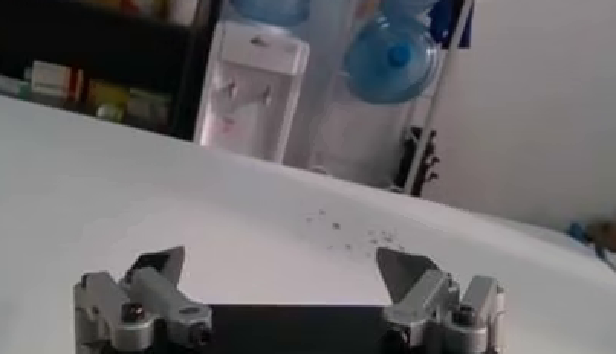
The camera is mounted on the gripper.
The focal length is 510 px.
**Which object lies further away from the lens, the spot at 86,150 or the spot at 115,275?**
the spot at 86,150

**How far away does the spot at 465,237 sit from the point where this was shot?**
about 612mm

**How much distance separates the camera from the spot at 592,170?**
about 2060mm

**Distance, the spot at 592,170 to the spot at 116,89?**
about 1841mm

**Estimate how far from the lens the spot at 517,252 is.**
about 609mm

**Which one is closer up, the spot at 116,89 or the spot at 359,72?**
the spot at 359,72

